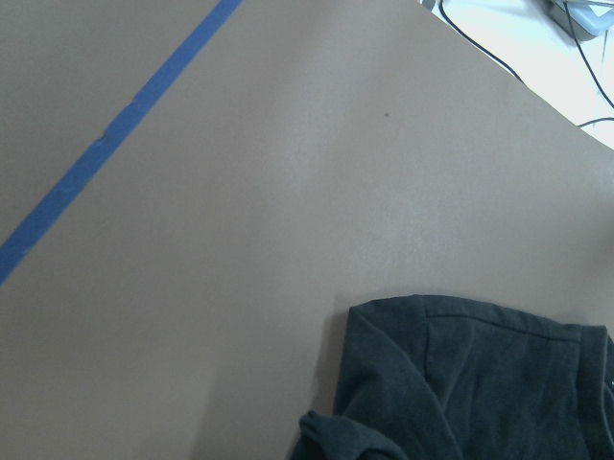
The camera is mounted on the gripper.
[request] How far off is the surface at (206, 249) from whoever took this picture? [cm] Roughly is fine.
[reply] Depth: 22 centimetres.
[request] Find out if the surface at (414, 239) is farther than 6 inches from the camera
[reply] yes
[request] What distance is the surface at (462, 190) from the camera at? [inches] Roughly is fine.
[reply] Estimated at 12 inches.
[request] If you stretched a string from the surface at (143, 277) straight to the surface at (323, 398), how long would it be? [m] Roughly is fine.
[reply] They're about 0.10 metres apart.
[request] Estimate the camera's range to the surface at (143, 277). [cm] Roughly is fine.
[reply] Maybe 20 centimetres.
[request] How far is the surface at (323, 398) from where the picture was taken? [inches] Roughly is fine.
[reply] Looks like 9 inches.
